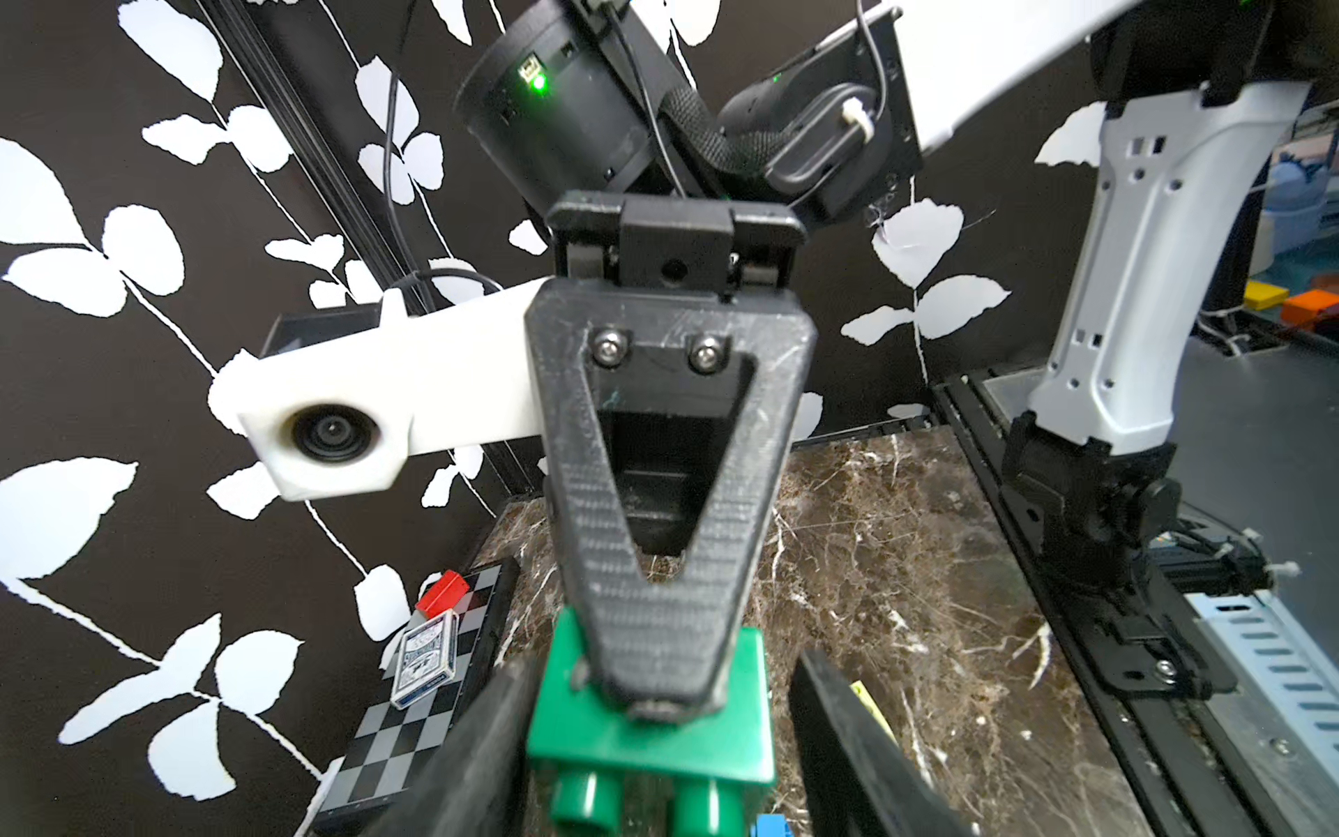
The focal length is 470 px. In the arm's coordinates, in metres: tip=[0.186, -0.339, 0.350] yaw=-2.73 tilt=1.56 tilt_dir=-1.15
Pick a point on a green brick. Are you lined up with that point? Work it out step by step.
Green brick: at (651, 750)
Spot straight below the gripper: (658, 671)
Gap right in the picture ≈ 0.008 m
Gap up in the picture ≈ -0.026 m
Picture right, in the arm's axes = (cos(yaw), sin(yaw)) = (cos(-2.73), sin(-2.73)) = (-0.916, -0.400)
Picture up, in the arm's axes = (-sin(yaw), cos(yaw)) = (0.400, -0.916)
Move = gap right * picture right + gap up * picture up = 0.008 * (-0.916, -0.400) + (-0.026) * (0.400, -0.916) = (-0.018, 0.021) m
New position = tip + move = (0.186, -0.339) + (-0.018, 0.021) = (0.168, -0.318) m
Distance to move = sqrt((-0.018)^2 + 0.021^2) = 0.028 m
Lined up (within 0.02 m)? 0.028 >= 0.02, so no
